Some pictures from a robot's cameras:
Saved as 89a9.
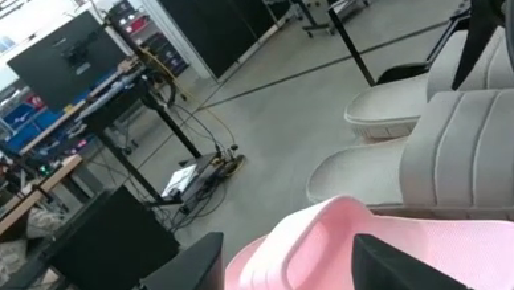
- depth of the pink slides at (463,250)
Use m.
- 0.25 m.
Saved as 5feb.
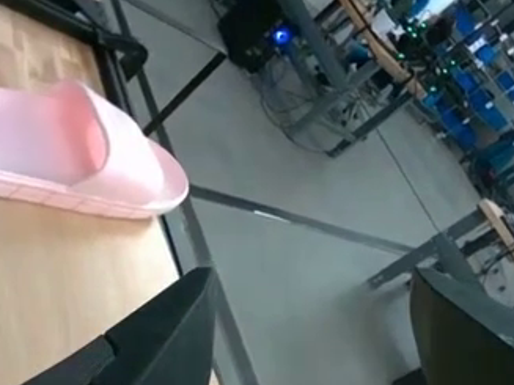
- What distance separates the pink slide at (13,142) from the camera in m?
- 0.36 m.
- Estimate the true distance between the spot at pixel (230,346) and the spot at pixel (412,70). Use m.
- 2.19 m.
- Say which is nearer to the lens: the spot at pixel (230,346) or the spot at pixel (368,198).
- The spot at pixel (230,346).
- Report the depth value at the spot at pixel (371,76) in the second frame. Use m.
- 3.40 m.
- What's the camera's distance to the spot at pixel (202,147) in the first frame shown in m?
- 3.65 m.
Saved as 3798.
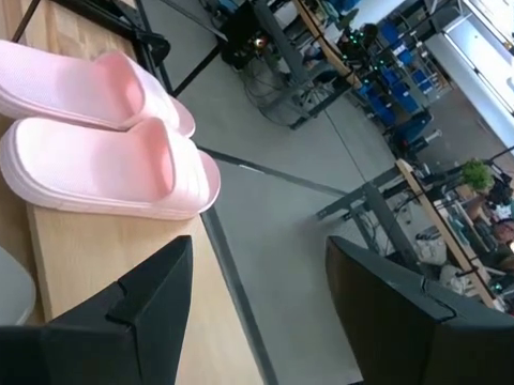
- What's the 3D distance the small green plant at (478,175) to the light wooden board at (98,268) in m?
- 2.74 m.
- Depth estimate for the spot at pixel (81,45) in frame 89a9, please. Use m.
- 2.88 m.
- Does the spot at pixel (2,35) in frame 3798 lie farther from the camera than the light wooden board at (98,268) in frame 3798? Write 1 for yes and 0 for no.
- 1
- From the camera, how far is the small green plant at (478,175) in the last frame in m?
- 2.47 m.
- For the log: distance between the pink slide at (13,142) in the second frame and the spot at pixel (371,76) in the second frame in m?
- 3.26 m.
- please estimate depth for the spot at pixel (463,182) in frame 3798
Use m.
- 2.57 m.
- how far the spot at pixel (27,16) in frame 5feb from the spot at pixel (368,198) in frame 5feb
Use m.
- 3.51 m.
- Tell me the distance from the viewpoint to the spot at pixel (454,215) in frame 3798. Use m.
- 2.71 m.
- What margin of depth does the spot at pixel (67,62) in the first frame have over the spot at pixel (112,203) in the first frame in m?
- 0.43 m.
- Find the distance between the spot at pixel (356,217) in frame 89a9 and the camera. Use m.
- 0.33 m.
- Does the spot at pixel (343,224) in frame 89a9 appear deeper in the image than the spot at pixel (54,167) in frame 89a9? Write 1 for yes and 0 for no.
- 0
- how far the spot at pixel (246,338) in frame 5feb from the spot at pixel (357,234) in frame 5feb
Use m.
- 1.58 m.
